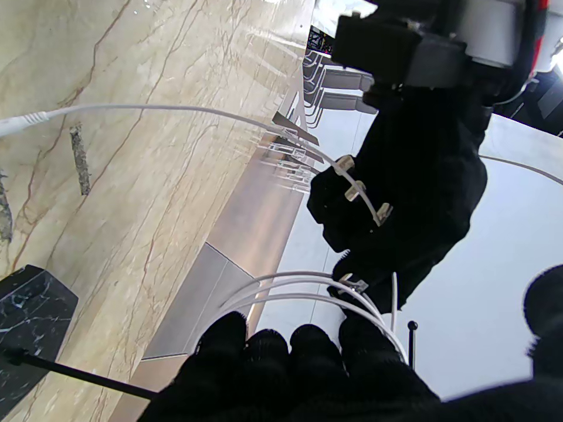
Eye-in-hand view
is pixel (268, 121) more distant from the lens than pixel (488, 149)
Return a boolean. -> false
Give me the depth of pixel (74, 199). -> 0.219 m
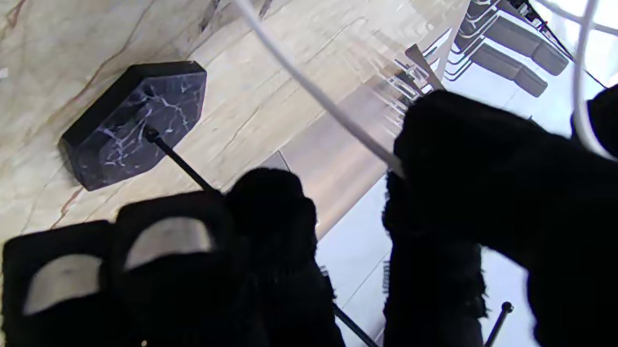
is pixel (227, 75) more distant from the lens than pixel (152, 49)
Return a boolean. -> true
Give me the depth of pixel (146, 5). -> 0.204 m
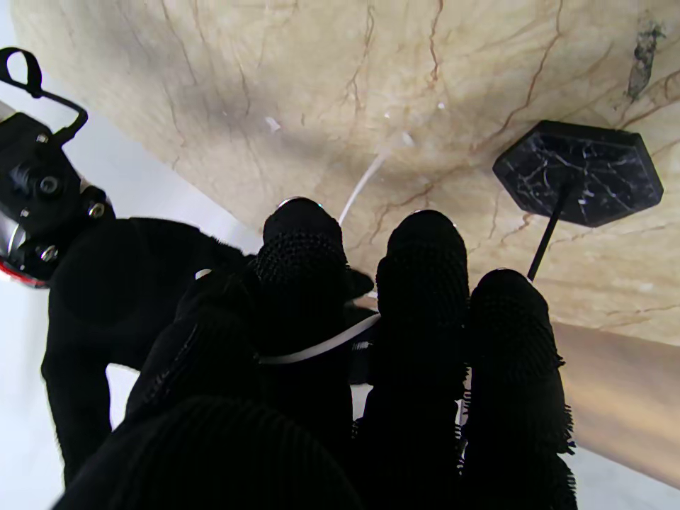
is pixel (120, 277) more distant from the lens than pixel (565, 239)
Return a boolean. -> false
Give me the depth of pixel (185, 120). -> 0.529 m
